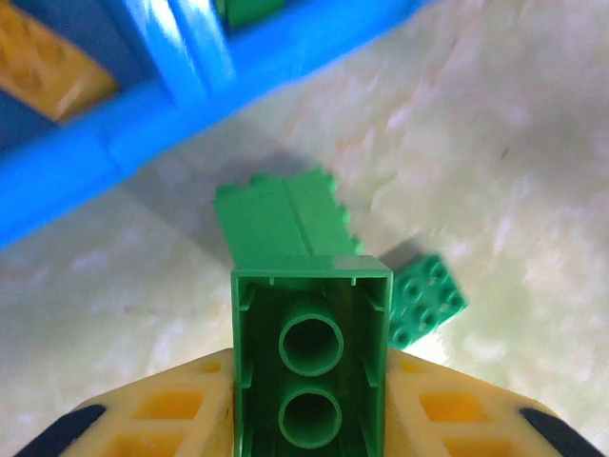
Question: How far away from the viewer does the green lego @ (x=311, y=353) sit?
a. 4.6 centimetres
b. 2.2 centimetres
c. 9.5 centimetres
d. 19.8 centimetres
Answer: c

Question: Is distance camera to the blue tray wall @ (x=115, y=143) smaller than 8 centimetres?
a. No
b. Yes
Answer: a

Question: Distance of the point at (x=454, y=351) from the lens?
a. 34.9 centimetres
b. 20.3 centimetres
c. 11.8 centimetres
Answer: b

Question: Of the point at (x=400, y=171) and the point at (x=377, y=309), which has the smaller depth?
a. the point at (x=377, y=309)
b. the point at (x=400, y=171)
Answer: a

Question: How far away does the point at (x=273, y=186) sit from the point where this was shot?
a. 4.9 centimetres
b. 8.9 centimetres
c. 16.3 centimetres
Answer: c

Question: Which is nearer to the camera, would you say: the point at (x=508, y=268) or the point at (x=82, y=252)?
a. the point at (x=82, y=252)
b. the point at (x=508, y=268)
Answer: a

